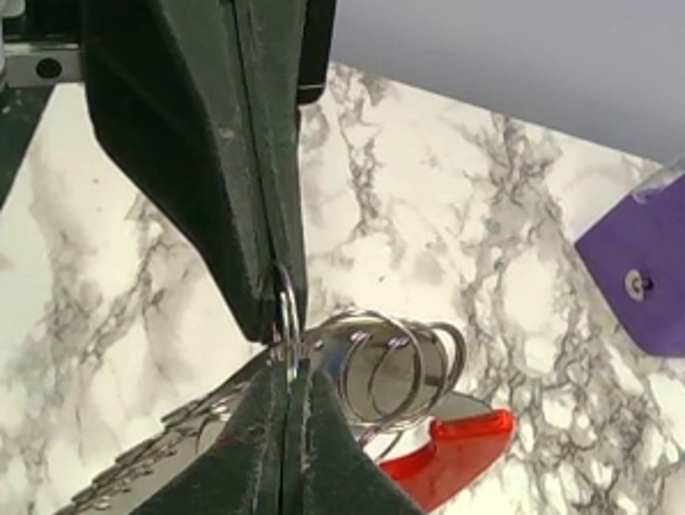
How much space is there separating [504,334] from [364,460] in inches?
19.93

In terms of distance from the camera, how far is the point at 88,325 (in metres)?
0.50

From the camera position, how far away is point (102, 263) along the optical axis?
52.9 centimetres

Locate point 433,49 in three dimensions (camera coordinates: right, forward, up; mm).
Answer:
(76, 764, 175)

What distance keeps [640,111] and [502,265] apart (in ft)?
0.85

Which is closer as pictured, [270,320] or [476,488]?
[270,320]

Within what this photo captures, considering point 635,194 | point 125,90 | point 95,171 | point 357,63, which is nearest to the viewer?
point 125,90

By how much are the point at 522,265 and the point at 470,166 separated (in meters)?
0.10

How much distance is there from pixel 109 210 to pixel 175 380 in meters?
0.13

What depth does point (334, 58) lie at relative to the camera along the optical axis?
77.2cm

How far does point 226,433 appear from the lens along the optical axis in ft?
0.37

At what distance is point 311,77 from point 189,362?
309 mm

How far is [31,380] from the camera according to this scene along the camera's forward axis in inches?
18.35

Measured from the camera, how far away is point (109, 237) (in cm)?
54.3

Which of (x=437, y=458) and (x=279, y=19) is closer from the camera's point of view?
(x=279, y=19)

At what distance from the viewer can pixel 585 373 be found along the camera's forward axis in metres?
0.60

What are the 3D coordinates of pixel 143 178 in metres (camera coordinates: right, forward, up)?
(-0.045, 0.204, 0.018)

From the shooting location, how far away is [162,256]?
547 millimetres

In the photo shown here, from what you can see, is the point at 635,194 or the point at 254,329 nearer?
the point at 254,329

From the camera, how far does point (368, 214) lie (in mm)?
630

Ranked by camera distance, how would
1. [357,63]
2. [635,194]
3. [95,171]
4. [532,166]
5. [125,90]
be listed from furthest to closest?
[357,63] → [532,166] → [635,194] → [95,171] → [125,90]

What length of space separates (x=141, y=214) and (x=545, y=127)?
0.38 meters

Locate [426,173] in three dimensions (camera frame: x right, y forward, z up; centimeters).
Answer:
(6.3, 68.0, 6.3)
